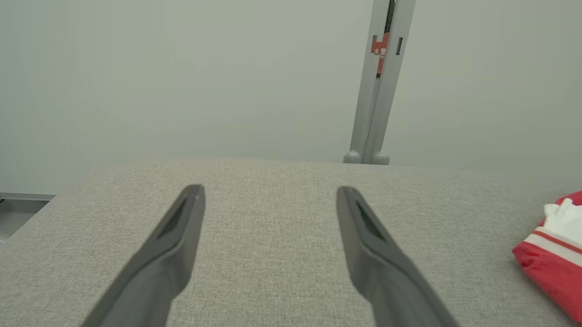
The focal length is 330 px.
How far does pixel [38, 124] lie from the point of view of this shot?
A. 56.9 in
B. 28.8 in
B

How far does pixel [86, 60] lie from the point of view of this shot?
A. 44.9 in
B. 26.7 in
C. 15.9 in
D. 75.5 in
B

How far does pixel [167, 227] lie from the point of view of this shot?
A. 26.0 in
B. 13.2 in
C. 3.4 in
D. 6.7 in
C

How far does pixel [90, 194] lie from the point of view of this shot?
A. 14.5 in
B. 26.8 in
A

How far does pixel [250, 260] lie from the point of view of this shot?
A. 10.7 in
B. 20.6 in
A

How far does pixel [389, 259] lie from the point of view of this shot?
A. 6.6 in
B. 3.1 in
B

